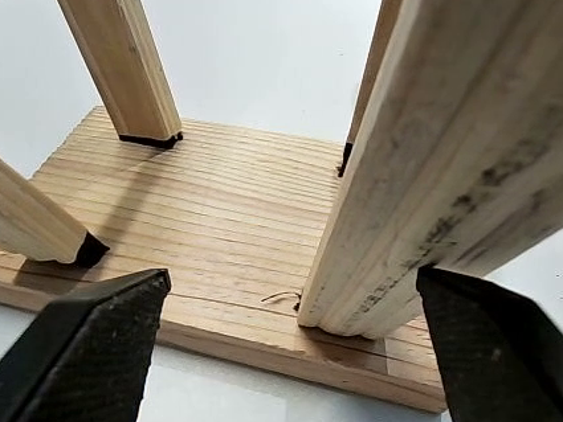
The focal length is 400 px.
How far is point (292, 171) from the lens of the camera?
24.2cm

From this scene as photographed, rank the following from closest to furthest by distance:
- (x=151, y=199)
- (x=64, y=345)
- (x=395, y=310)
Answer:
(x=64, y=345), (x=395, y=310), (x=151, y=199)

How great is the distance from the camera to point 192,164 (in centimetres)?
24.4

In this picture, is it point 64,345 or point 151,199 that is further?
point 151,199

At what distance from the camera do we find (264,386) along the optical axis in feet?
0.577

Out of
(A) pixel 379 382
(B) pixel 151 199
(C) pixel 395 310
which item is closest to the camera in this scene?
(C) pixel 395 310

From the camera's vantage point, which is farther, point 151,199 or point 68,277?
point 151,199

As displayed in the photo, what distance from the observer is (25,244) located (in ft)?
0.522

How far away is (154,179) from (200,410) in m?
0.131

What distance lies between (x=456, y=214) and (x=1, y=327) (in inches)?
8.85

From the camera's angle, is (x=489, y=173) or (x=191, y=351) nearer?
(x=489, y=173)

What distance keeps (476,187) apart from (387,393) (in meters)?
0.128

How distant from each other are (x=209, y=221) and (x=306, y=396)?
0.332 ft

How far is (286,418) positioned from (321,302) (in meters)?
0.071

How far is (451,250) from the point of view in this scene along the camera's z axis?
0.085 metres

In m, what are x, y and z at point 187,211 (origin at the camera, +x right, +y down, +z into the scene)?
(-0.051, 0.000, 0.220)

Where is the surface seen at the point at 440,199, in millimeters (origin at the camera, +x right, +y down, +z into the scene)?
(28, -2, 72)

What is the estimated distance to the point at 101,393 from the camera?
0.065 metres

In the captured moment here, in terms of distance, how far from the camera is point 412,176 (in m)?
0.069

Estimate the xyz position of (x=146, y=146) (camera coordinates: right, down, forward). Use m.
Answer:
(-0.084, -0.040, 0.256)

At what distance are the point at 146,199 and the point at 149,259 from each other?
0.044 metres

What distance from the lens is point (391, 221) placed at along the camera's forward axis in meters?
0.082

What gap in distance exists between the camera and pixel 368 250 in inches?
3.65
